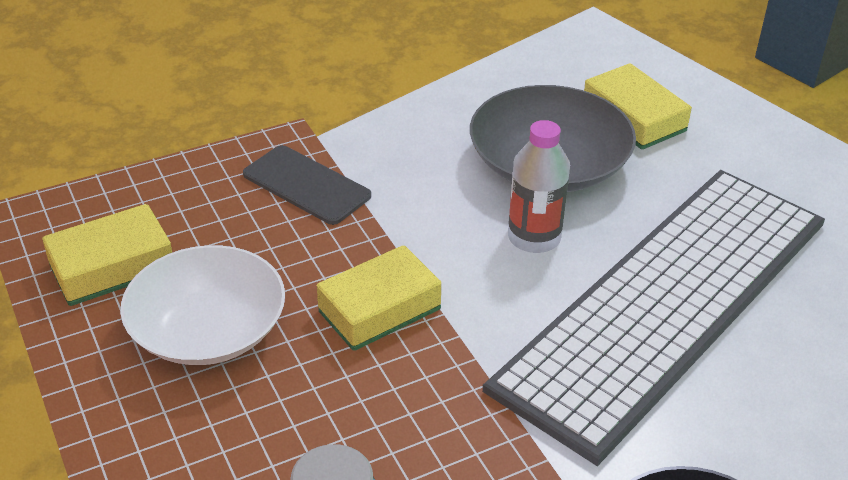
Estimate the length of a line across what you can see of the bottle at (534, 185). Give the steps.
Actual span ~ 5.5 cm
Edges: (512, 184), (566, 188)
Span in the image = sqrt((566 - 512)**2 + (188 - 184)**2) = 54 px
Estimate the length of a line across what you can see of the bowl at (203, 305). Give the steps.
Actual span ~ 15.4 cm
Edges: (121, 305), (283, 305)
Span in the image = 283 - 121 = 162 px
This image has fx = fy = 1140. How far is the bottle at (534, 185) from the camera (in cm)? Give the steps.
Distance = focal length * actual span / span in the image = 1140 * 5.5 / 54 = 116.1 cm
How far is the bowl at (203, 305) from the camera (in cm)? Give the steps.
Distance = focal length * actual span / span in the image = 1140 * 15.4 / 162 = 108.4 cm
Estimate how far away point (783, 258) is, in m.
1.195
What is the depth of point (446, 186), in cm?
130.0
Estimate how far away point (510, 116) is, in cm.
136.6
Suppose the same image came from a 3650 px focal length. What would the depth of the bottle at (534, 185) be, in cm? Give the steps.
Distance = focal length * actual span / span in the image = 3650 * 5.5 / 54 = 371.8 cm
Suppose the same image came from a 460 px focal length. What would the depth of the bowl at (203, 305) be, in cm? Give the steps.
Distance = focal length * actual span / span in the image = 460 * 15.4 / 162 = 43.7 cm
